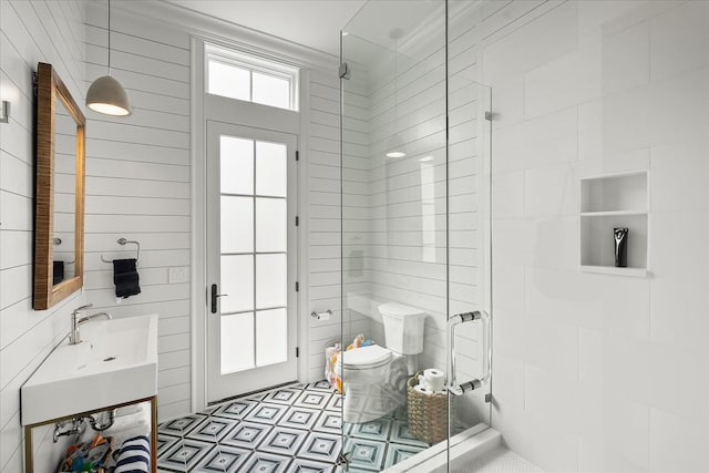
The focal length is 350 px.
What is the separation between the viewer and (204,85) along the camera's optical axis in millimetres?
2604

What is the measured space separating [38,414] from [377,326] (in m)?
1.28

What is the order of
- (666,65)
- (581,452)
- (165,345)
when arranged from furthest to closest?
(165,345)
(581,452)
(666,65)

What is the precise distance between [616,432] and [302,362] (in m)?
2.20

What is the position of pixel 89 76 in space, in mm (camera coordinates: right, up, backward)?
(-1687, 1014, -2236)

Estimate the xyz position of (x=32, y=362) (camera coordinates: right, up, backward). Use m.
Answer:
(-1.23, -0.48, -1.35)

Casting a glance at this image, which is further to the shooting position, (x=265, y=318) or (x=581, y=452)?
(x=265, y=318)

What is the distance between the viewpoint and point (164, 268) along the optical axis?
8.01 feet

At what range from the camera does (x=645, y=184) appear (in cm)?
121

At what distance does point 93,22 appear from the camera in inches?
88.1

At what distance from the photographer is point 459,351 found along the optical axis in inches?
58.2

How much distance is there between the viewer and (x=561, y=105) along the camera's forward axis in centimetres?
146

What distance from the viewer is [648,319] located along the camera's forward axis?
1.22m

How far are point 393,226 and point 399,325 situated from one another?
0.42 meters

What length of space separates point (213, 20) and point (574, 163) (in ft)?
8.26

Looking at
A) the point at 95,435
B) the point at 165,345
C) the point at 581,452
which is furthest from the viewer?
the point at 165,345

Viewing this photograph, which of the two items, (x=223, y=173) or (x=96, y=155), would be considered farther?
(x=223, y=173)

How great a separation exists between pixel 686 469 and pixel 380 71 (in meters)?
1.82

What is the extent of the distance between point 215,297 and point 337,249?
1.07m

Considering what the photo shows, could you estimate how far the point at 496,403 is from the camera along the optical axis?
5.65 ft

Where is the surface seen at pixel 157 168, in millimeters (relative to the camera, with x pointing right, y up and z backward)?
(-1356, 466, -2426)

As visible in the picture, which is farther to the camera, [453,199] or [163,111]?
[163,111]

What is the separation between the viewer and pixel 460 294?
146 centimetres
